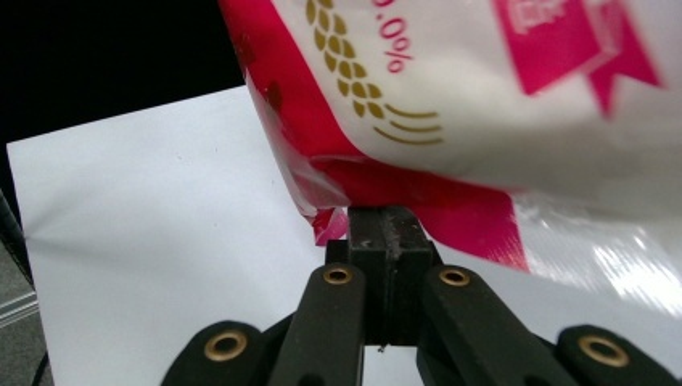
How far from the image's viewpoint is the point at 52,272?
208 millimetres

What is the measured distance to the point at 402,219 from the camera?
89 mm

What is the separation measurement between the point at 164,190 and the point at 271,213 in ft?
0.296

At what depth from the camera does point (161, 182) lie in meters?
0.276

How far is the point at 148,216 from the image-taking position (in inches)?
9.66

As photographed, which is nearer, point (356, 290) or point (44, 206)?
point (356, 290)

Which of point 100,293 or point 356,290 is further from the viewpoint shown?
point 100,293

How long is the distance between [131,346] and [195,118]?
0.247 meters

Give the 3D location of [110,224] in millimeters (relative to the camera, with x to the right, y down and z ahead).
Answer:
(-159, 21, 240)

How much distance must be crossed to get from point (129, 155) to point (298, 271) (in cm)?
20.7

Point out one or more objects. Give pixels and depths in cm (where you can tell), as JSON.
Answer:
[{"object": "bag", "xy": [483, 97]}, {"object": "white table sheet", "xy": [145, 217], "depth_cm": 24.4}]

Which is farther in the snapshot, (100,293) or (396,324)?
(100,293)

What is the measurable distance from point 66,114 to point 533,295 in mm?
626

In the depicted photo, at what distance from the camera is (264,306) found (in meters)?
0.189

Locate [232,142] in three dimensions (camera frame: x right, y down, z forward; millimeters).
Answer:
(-99, -48, 322)

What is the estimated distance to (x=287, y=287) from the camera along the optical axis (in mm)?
198

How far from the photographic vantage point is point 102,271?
0.208m

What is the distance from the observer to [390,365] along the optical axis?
6.40 inches
